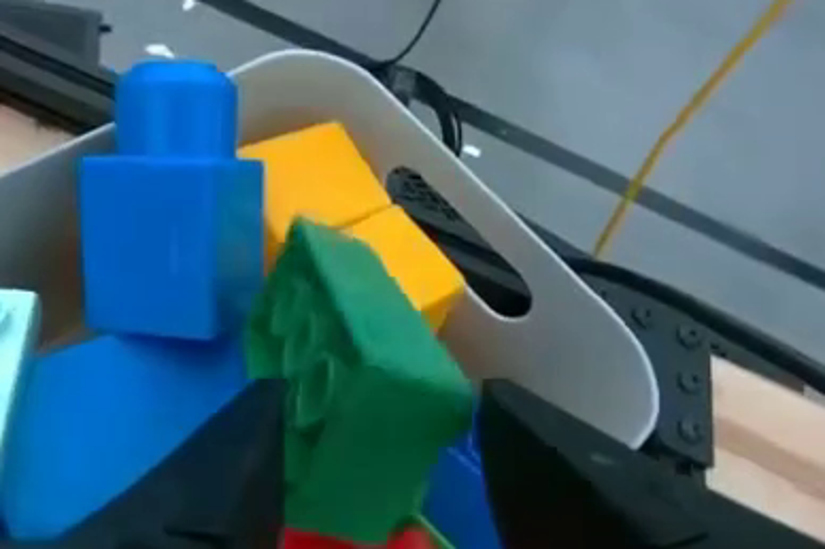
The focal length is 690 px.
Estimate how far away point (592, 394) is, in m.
0.184
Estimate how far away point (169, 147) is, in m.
0.146
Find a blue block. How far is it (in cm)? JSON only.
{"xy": [171, 196], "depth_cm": 14.2}
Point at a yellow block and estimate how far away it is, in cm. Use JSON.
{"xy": [430, 281], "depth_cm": 18.4}
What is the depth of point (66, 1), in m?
1.420
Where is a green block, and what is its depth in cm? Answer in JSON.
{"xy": [341, 335], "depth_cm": 10.8}
